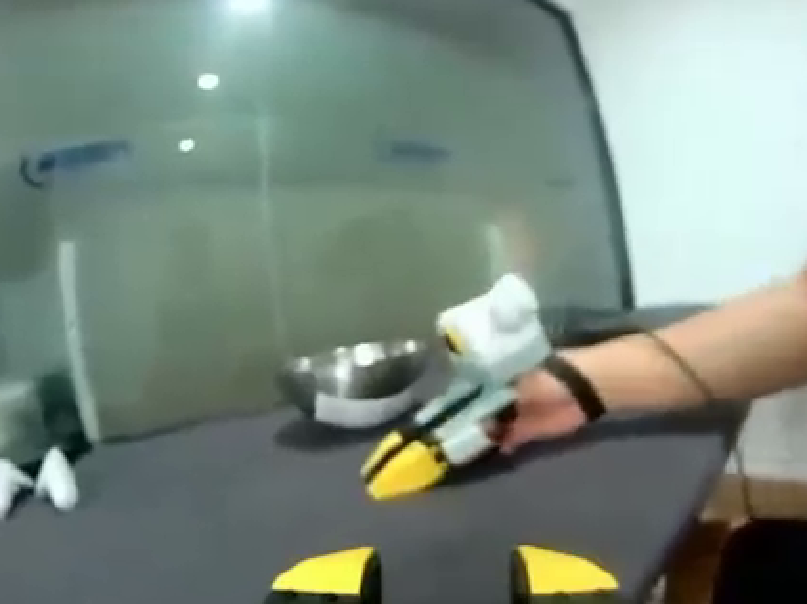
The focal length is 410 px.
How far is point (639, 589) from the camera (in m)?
0.168
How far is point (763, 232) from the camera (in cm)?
106.6
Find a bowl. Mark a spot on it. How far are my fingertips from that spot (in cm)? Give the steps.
Where the fingertips would meet: pixel (437, 513), depth ≈ 12.4 cm
Bowl: pixel (360, 385), depth ≈ 42.2 cm
Ahead = object depth - fingertip depth = 42.2 - 12.4 = 29.8 cm
Right of the fingertips ≈ -8.7 cm
Down from the fingertips ≈ -2.1 cm
Total distance = sqrt(ahead^2 + right^2 + down^2) = sqrt(29.8^2 + (-8.7)^2 + (-2.1)^2) = 31.1 cm
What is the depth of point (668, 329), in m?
0.332
